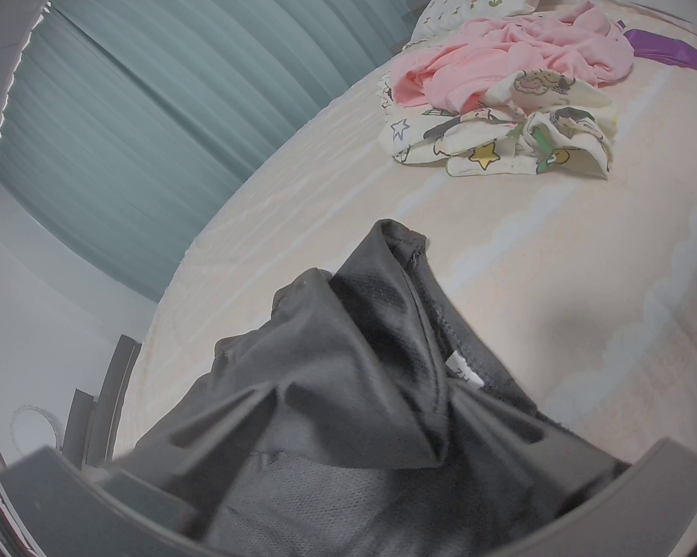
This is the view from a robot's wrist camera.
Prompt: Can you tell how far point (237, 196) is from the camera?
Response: 85.4 centimeters

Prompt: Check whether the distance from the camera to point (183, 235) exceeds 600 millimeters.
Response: yep

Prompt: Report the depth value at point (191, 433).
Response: 5.8 centimeters

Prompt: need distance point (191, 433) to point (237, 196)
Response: 98.3 centimeters

